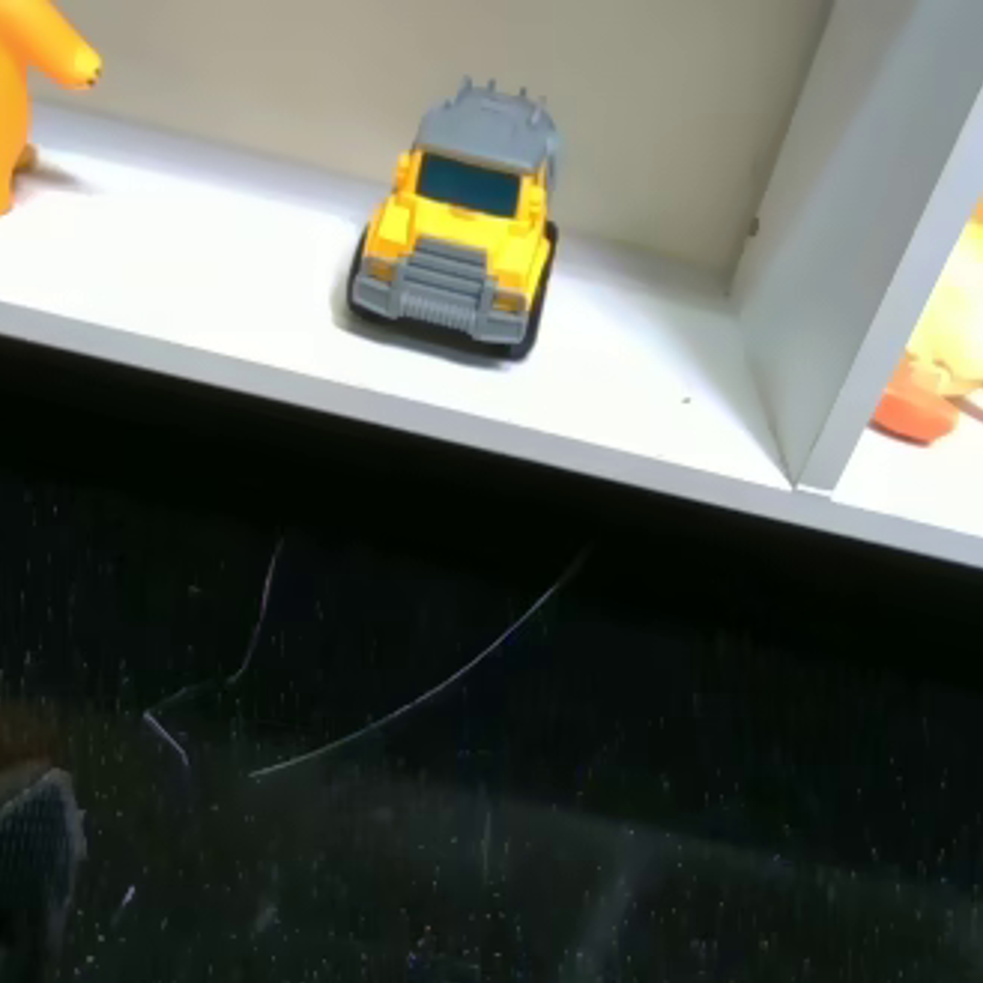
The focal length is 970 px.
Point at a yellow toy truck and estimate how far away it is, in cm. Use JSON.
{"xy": [461, 234], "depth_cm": 29.4}
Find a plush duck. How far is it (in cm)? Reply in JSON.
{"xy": [972, 339], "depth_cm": 34.2}
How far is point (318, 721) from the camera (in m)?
0.306
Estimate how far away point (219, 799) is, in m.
0.274
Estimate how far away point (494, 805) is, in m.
0.294
